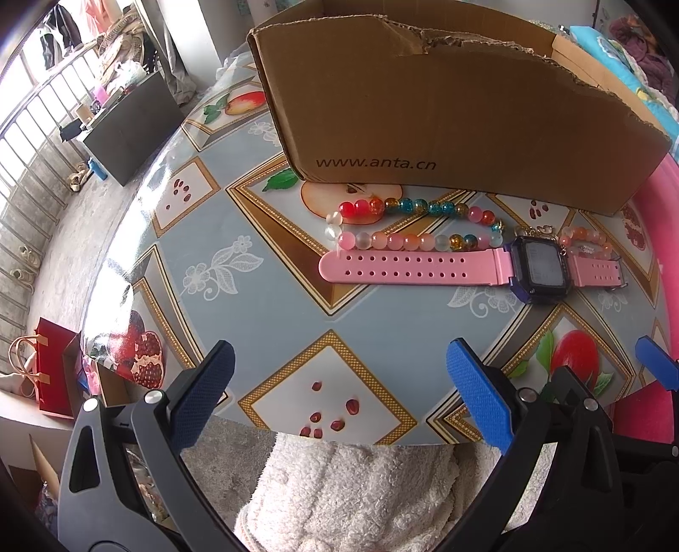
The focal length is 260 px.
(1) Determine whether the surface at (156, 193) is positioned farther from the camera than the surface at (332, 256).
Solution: yes
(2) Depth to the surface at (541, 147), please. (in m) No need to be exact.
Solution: 0.10 m
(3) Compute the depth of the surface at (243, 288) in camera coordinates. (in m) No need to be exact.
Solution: 0.13 m
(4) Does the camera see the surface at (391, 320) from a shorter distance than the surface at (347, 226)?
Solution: yes
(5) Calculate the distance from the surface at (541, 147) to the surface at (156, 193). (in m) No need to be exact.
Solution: 0.27 m
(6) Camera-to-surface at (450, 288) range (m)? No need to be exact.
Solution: 0.12 m
